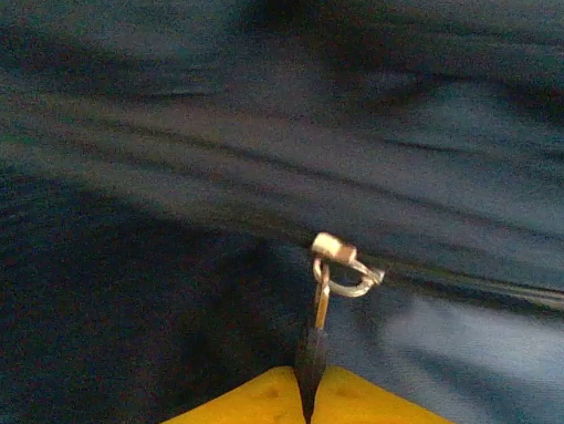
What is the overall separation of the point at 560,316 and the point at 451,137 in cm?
5.8

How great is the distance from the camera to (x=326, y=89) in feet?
0.387

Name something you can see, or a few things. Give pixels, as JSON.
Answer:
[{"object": "small metal slider", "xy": [336, 252]}]

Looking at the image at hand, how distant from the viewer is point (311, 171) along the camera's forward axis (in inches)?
4.48

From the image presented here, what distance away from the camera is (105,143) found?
11.4cm

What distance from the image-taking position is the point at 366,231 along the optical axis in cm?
11.5

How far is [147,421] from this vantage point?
110 millimetres

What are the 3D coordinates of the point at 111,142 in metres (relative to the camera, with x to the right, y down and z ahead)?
(-0.044, -0.018, 0.114)

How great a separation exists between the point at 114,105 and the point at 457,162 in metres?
0.091

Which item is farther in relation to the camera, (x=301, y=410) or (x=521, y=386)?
(x=521, y=386)

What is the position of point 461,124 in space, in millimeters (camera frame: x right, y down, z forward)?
(48, -23, 117)

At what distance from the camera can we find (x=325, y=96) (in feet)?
0.386

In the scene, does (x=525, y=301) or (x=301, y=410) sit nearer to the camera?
(x=301, y=410)

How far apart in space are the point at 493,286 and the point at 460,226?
0.79 inches

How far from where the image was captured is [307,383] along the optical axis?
8.2 centimetres

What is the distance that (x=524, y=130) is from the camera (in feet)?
0.384

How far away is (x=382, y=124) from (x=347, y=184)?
0.019m
